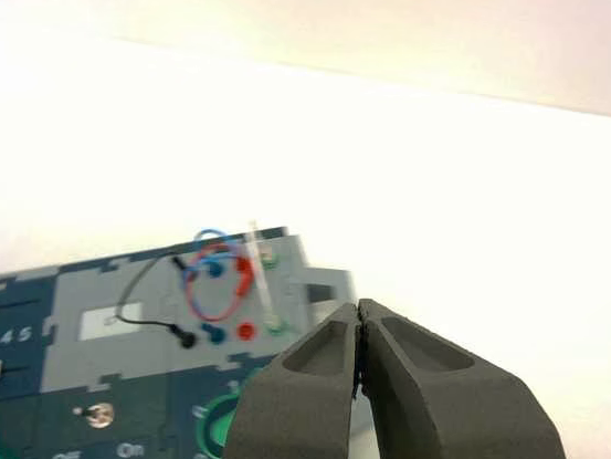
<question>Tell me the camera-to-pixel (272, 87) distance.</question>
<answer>612 millimeters</answer>
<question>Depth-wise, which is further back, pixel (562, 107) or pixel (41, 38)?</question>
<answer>Pixel (41, 38)</answer>
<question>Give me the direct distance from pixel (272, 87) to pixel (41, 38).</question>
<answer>387 millimeters</answer>
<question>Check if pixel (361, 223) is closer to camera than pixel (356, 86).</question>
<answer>Yes</answer>
